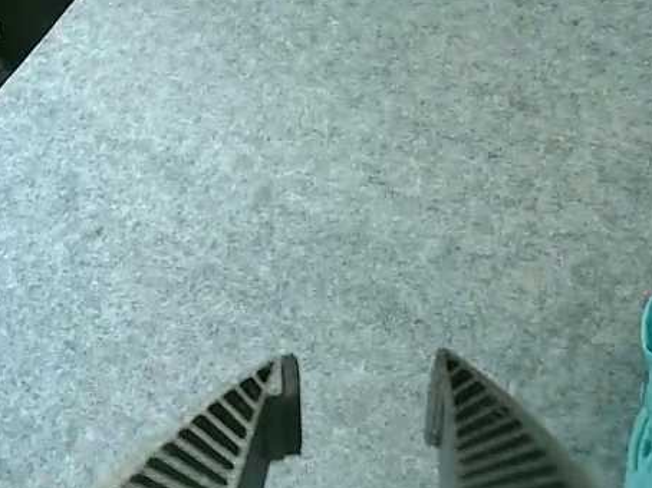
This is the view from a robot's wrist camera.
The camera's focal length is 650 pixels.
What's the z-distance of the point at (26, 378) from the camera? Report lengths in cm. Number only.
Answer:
35.3
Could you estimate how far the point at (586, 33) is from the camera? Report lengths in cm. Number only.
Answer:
37.7
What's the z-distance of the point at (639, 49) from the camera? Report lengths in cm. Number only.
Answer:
36.6
